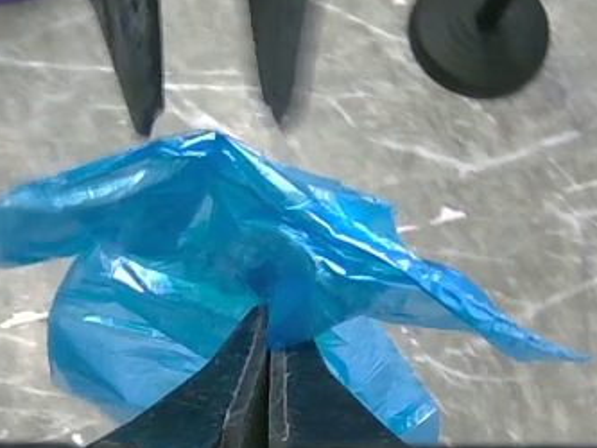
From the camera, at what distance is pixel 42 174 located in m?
0.495

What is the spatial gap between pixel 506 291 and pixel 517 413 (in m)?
0.084

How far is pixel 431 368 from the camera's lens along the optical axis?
1.576 ft

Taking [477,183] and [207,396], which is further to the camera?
[477,183]

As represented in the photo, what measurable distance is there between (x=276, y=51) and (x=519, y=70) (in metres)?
0.449

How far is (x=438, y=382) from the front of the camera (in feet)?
1.568

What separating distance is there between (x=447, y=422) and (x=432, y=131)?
0.210 m

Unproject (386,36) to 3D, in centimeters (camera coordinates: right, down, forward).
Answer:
(6.8, -14.5, 54.7)

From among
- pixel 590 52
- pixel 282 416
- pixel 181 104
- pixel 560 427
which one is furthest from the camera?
pixel 590 52

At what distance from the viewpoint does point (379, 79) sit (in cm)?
53.7

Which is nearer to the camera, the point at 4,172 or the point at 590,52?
the point at 4,172

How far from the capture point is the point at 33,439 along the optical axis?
0.448 meters

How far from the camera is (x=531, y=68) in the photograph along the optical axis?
1.767ft

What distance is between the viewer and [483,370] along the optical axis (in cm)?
48.3

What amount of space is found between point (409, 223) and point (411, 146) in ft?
0.196

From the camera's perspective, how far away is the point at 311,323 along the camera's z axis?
5.32 inches

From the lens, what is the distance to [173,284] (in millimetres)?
158

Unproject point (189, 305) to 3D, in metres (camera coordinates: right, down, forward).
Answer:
(-0.024, 0.018, 0.156)

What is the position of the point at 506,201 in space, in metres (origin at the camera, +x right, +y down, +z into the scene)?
(0.153, -0.016, 0.519)

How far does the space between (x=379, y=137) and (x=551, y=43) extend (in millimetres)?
164

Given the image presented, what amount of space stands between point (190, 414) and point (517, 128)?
1.609ft

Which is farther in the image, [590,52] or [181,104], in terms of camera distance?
[590,52]

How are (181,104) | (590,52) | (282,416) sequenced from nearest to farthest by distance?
1. (282,416)
2. (181,104)
3. (590,52)
